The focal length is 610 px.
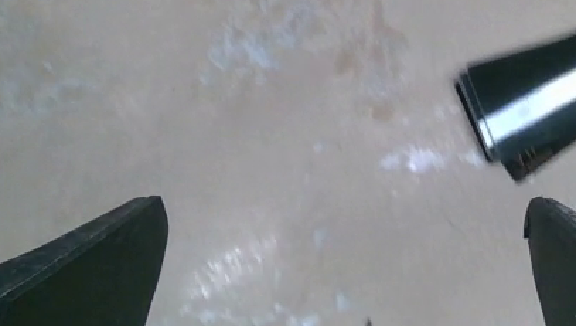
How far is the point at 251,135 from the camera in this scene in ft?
1.199

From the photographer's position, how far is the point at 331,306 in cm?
35.3

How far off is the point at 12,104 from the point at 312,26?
18.3 centimetres

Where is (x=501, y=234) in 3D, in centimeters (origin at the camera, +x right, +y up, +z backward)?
(12.5, -4.2, -34.6)

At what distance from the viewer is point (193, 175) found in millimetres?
367

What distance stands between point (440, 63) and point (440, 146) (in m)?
0.051

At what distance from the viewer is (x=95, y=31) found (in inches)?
14.98

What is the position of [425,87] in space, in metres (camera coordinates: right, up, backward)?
(0.083, 0.045, -0.357)

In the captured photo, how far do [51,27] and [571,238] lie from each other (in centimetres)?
34.9

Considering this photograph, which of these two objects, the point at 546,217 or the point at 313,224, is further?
the point at 313,224

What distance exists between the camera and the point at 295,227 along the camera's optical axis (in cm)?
35.9

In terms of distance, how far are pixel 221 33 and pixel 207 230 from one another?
0.384ft

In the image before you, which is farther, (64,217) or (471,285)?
(64,217)

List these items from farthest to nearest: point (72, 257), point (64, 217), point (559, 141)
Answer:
point (64, 217) > point (559, 141) > point (72, 257)

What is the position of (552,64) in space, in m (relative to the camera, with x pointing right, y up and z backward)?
(0.156, 0.057, -0.337)

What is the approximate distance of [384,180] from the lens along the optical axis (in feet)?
1.166

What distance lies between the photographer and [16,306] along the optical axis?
0.305 ft

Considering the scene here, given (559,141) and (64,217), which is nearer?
(559,141)

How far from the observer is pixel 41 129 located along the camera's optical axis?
378 mm

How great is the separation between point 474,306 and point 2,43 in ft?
1.048

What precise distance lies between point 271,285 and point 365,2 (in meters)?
0.177

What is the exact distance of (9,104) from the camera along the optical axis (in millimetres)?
382

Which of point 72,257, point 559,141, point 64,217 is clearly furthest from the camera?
point 64,217
